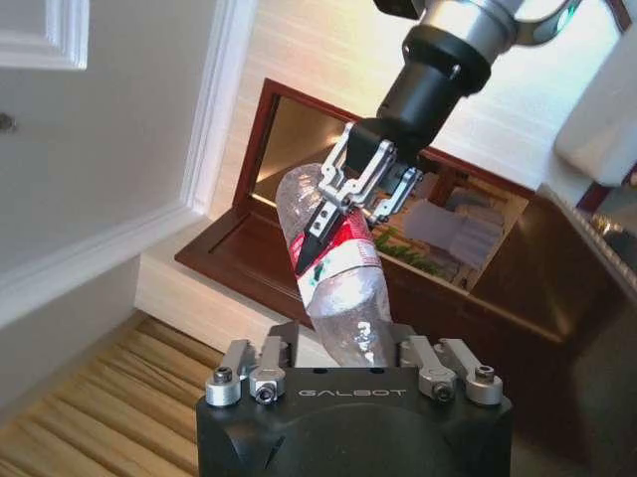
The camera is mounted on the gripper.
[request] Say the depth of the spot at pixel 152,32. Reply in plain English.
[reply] It's 1.35 metres away.
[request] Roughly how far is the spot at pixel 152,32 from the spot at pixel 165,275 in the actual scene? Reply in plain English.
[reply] Around 0.98 metres, point to point.
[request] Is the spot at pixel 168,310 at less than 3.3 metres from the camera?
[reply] Yes
